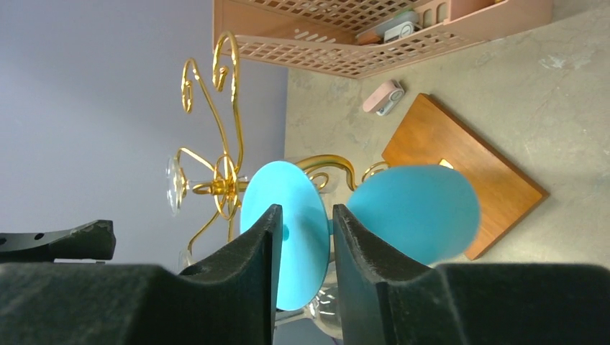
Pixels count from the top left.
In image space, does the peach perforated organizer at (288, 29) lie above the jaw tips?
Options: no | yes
yes
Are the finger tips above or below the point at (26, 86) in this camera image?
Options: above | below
below
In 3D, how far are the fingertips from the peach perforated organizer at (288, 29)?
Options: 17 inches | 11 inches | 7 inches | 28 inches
17 inches
